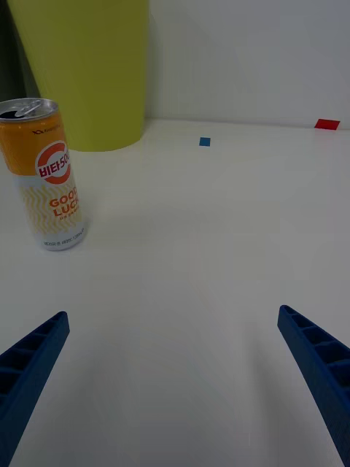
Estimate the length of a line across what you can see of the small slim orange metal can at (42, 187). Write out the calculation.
Actual span ~ 13.6 cm
Edge pixels: (23, 99), (56, 250)
Span in pixels = sqrt((56 - 23)**2 + (250 - 99)**2) = 155 px
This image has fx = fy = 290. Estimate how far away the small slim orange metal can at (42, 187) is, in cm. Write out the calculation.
Depth = focal length * actual span / span in pixels = 290 * 13.6 / 155 = 25.4 cm
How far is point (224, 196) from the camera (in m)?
0.373
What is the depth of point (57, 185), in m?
0.243
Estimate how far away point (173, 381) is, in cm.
19.4
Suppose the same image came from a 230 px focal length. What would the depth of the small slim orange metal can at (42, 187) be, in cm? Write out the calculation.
Depth = focal length * actual span / span in pixels = 230 * 13.6 / 155 = 20.2 cm
